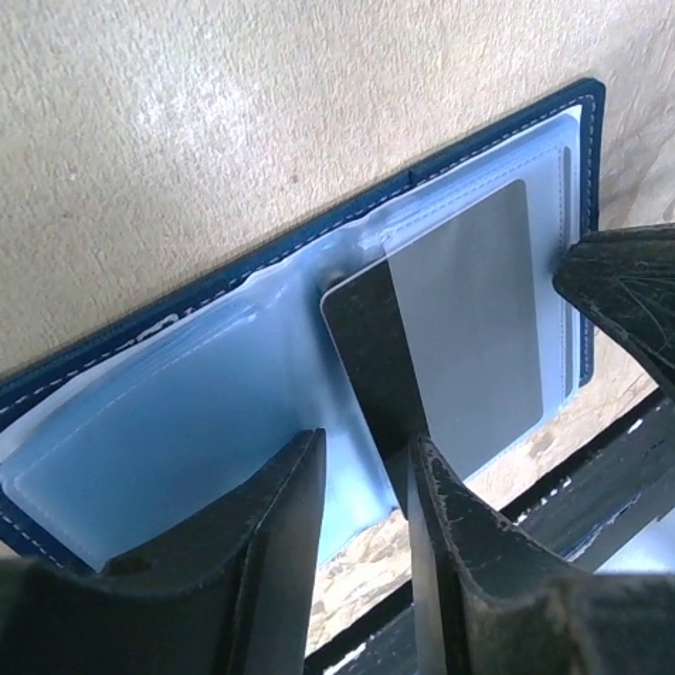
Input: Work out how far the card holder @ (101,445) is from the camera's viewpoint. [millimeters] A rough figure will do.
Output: Approx. 114mm
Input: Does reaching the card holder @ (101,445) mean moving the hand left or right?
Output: Left
